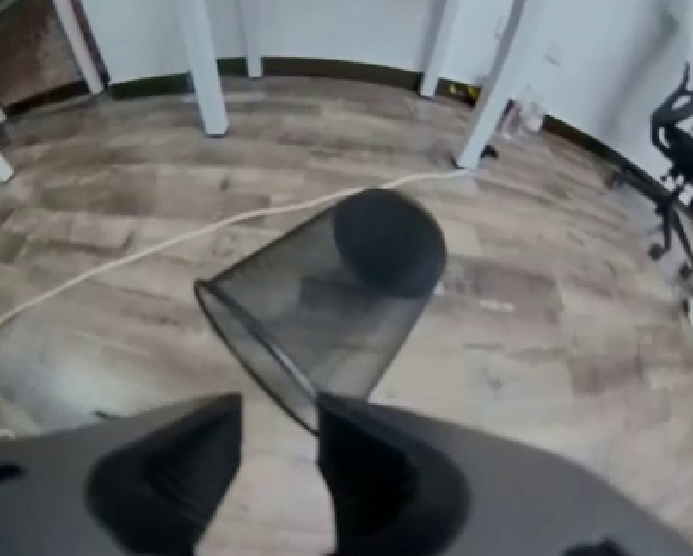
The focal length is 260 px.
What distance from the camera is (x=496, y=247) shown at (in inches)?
23.79

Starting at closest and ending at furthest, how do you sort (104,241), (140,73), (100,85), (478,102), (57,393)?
1. (57,393)
2. (104,241)
3. (478,102)
4. (140,73)
5. (100,85)

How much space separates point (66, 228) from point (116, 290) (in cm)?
29.3

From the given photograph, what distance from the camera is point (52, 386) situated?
24.6 cm

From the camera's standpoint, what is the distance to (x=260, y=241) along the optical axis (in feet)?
1.585

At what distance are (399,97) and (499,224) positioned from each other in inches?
26.89

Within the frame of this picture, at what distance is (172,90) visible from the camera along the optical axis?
75.8 centimetres

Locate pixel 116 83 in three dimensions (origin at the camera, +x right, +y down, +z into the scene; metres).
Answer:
(-0.935, -0.870, 0.661)

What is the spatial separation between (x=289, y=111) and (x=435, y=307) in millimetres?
756

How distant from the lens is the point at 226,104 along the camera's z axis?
2.477 ft

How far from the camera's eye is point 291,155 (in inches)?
25.15

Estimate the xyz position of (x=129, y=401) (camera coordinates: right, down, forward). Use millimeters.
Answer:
(-322, 202, 288)

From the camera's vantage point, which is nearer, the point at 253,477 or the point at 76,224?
the point at 253,477

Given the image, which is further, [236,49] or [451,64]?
[451,64]

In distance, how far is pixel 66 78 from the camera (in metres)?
0.649

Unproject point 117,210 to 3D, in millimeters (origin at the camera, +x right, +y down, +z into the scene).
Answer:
(-535, -165, 450)

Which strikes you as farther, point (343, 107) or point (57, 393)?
point (343, 107)

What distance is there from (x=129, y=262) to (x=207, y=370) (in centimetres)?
28.5

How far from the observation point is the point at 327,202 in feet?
1.869

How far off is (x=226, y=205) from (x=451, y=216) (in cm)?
52.7

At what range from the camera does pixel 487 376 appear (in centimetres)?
44.2

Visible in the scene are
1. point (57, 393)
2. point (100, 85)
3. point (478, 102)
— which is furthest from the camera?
point (100, 85)

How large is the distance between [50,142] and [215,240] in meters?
1.054
